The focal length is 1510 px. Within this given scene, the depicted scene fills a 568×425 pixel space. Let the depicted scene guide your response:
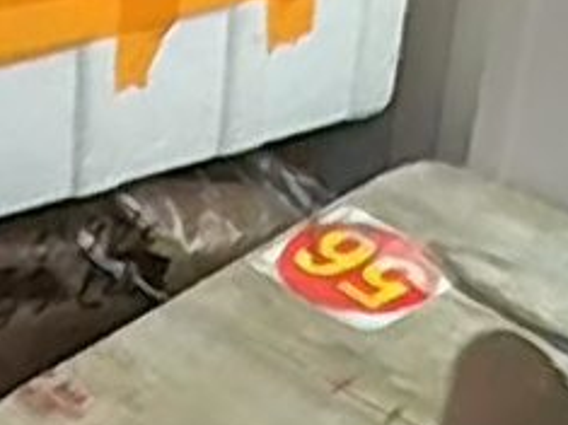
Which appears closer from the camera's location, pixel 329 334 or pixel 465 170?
pixel 329 334

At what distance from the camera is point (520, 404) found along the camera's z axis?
1.267 ft

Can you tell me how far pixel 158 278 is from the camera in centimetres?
99.7

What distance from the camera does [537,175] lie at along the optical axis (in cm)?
108.1

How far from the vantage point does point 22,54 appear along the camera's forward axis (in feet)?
2.849

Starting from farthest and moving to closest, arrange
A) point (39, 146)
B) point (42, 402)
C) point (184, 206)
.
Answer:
point (184, 206) > point (39, 146) > point (42, 402)

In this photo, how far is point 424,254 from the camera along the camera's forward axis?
1000mm

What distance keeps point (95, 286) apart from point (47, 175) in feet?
0.321

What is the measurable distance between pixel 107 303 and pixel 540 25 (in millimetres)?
343

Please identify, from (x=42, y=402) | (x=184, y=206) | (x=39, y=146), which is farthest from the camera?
(x=184, y=206)

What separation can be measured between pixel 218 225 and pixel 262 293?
106 mm

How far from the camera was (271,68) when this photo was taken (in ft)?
3.362

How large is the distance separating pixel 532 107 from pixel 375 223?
0.462 ft

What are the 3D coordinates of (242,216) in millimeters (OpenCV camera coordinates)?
(-29, 3, 1060)

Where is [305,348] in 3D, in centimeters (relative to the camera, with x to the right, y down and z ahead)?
(1.2, 8.0, 89.9)

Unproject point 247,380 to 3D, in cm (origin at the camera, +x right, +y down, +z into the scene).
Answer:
(-2.1, 9.5, 86.5)

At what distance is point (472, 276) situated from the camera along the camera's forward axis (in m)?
0.985

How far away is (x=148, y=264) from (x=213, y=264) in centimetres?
4.4

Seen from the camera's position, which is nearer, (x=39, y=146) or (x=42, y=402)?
(x=42, y=402)

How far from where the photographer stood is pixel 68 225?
981 mm

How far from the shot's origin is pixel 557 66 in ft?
3.429

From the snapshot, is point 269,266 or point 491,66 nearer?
point 269,266

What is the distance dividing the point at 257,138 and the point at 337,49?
8.3 cm
